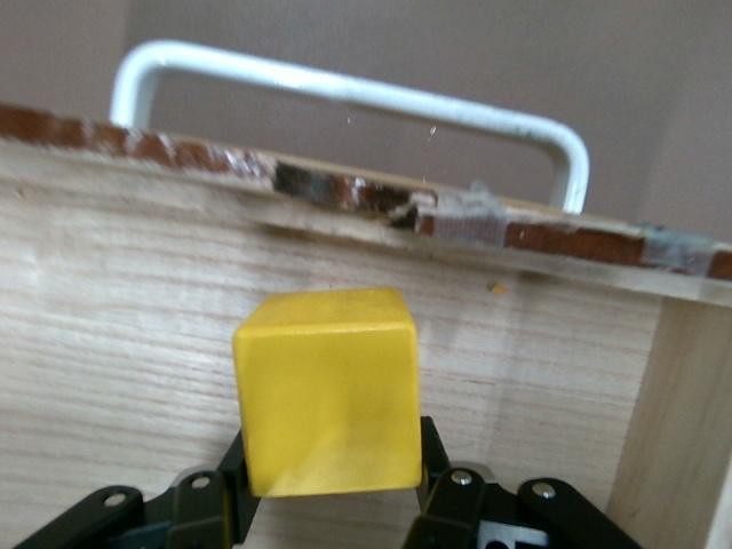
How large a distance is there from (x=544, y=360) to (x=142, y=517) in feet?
0.540

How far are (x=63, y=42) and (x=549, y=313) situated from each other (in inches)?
12.51

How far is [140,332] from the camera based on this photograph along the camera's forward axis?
185 millimetres

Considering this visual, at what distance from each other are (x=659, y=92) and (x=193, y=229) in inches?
12.01

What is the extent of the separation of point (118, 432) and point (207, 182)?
136mm

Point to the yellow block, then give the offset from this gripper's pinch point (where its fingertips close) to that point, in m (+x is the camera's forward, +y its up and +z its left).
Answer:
(328, 389), offset (-0.048, 0.030, 0.000)

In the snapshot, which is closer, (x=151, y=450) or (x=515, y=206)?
(x=515, y=206)

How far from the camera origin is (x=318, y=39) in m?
0.274

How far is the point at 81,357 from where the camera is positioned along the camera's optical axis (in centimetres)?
18.4

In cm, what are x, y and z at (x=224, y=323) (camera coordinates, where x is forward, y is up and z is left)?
(18.7, -2.0, 6.1)

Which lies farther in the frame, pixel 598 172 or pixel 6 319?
pixel 598 172

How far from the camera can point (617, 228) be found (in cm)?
12.3

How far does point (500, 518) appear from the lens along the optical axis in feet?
0.343

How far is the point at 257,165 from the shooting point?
114 millimetres

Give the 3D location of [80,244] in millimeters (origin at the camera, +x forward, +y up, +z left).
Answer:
(178, 13, 117)

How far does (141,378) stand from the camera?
0.616 feet

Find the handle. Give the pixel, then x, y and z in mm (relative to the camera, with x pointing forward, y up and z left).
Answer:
[353, 97], at (147, 60, 5)

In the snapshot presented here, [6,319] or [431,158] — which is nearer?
[6,319]

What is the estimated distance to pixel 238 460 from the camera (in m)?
0.127
